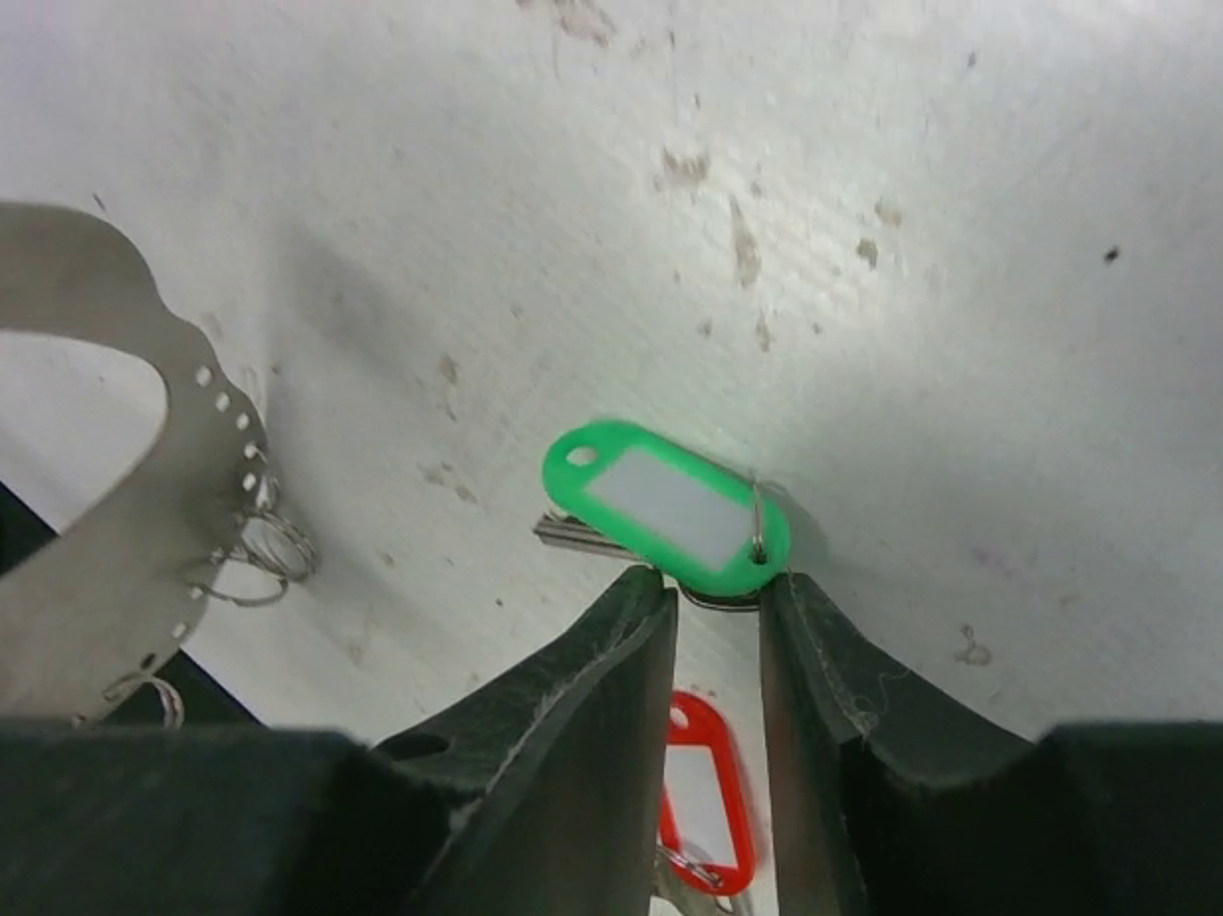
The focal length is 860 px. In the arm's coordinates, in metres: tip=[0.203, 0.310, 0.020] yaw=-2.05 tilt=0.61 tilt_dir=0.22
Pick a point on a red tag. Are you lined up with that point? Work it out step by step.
Red tag: pixel (704, 782)
Going straight down, the gripper lands at: (713, 579)
Offset right in the image ≈ -0.008 m
Offset up in the image ≈ -0.059 m
Image right, in the arm's axes = (cos(yaw), sin(yaw)) = (cos(-2.05), sin(-2.05)) = (-0.461, -0.887)
Image up, in the arm's axes = (-sin(yaw), cos(yaw)) = (0.887, -0.461)
Move = offset right · image right + offset up · image up = -0.008 · (-0.461, -0.887) + (-0.059) · (0.887, -0.461) = (-0.049, 0.034) m
New position = tip + move = (0.203, 0.310) + (-0.049, 0.034) = (0.154, 0.344) m
Length of the move = √((-0.049)² + 0.034²) = 0.060 m
Lined up (within 0.02 m)? 0.060 ≥ 0.02, so no
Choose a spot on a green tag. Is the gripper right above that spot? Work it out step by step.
Green tag: pixel (665, 500)
Going straight down, the gripper lands at: (713, 579)
Offset right in the image ≈ -0.012 m
Offset up in the image ≈ 0.010 m
Image right, in the arm's axes = (cos(yaw), sin(yaw)) = (cos(-2.05), sin(-2.05)) = (-0.461, -0.887)
Image up, in the arm's axes = (-sin(yaw), cos(yaw)) = (0.887, -0.461)
Move = offset right · image right + offset up · image up = -0.012 · (-0.461, -0.887) + 0.010 · (0.887, -0.461) = (0.014, 0.006) m
New position = tip + move = (0.203, 0.310) + (0.014, 0.006) = (0.217, 0.316) m
Length of the move = √(0.014² + 0.006²) = 0.015 m
Lined up (within 0.02 m)? 0.015 < 0.02, so yes
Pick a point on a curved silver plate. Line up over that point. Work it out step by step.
Curved silver plate: pixel (86, 615)
Going straight down, the gripper lands at: (713, 579)
Offset right in the image ≈ -0.124 m
Offset up in the image ≈ -0.021 m
Image right, in the arm's axes = (cos(yaw), sin(yaw)) = (cos(-2.05), sin(-2.05)) = (-0.461, -0.887)
Image up, in the arm's axes = (-sin(yaw), cos(yaw)) = (0.887, -0.461)
Move = offset right · image right + offset up · image up = -0.124 · (-0.461, -0.887) + (-0.021) · (0.887, -0.461) = (0.039, 0.120) m
New position = tip + move = (0.203, 0.310) + (0.039, 0.120) = (0.242, 0.430) m
Length of the move = √(0.039² + 0.120²) = 0.126 m
Lined up before moving (within 0.02 m)? 0.126 ≥ 0.02, so no
